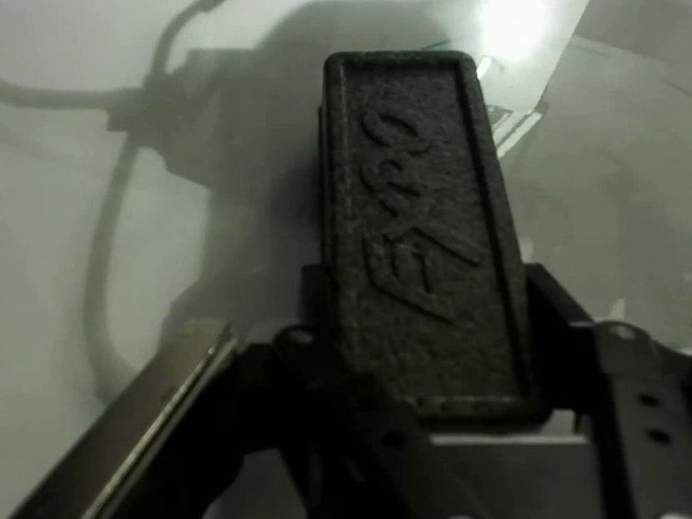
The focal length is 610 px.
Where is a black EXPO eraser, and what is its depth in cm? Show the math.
Location: (416, 233)
Endpoints: (323, 259), (513, 226)
Apparent size = √((513 − 323)² + (259 − 226)²) = 193 px
Actual size ≈ 4.8 cm
Distance = focal length × actual size / apparent size = 610 × 4.8 / 193 = 15.2 cm
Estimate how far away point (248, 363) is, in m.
0.122
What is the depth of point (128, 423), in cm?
9.6
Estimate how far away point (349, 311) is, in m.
0.137
